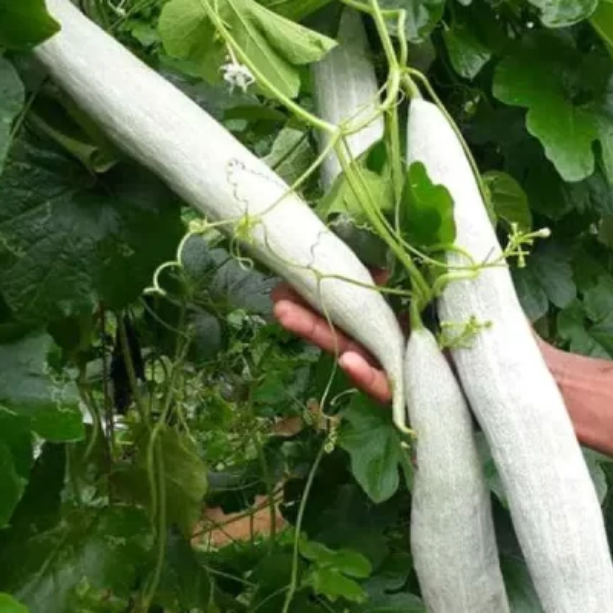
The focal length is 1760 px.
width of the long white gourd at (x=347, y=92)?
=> 4.2 centimetres
